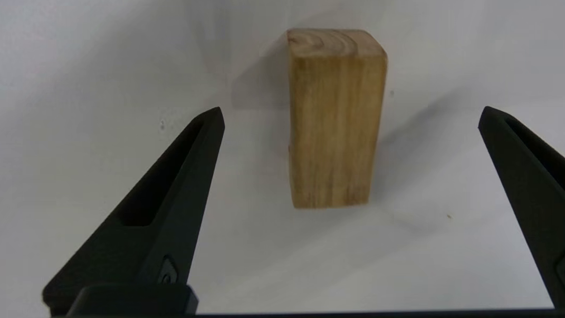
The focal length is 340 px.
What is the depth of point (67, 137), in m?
0.134
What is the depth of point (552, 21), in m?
0.136
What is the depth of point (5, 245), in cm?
15.7
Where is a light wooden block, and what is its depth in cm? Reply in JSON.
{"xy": [337, 56], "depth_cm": 9.9}
